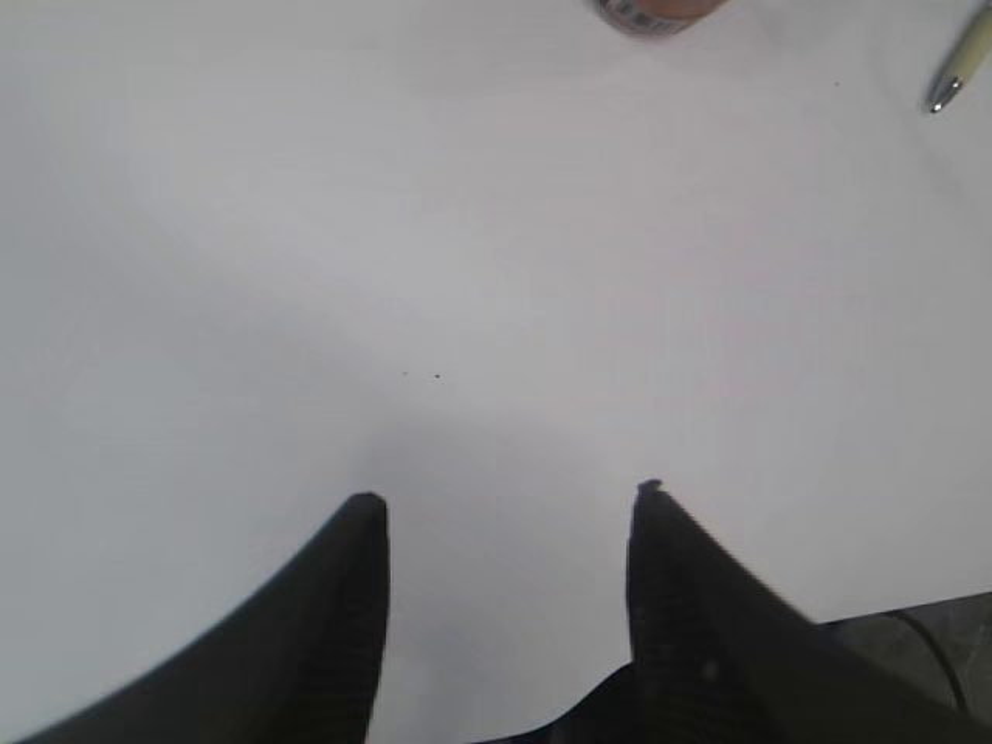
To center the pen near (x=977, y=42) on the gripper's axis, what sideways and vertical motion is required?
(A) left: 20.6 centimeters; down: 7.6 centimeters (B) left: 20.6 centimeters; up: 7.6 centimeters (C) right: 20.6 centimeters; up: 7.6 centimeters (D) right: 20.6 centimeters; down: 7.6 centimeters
(C)
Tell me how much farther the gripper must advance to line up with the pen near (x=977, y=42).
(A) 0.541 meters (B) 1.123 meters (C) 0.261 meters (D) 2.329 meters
(C)
